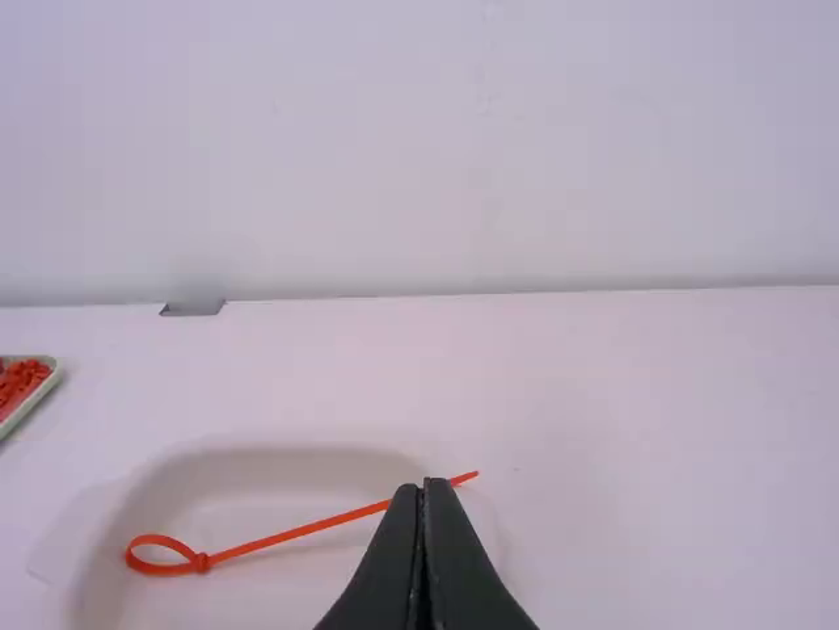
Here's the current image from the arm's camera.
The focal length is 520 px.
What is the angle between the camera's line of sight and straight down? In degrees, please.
60°

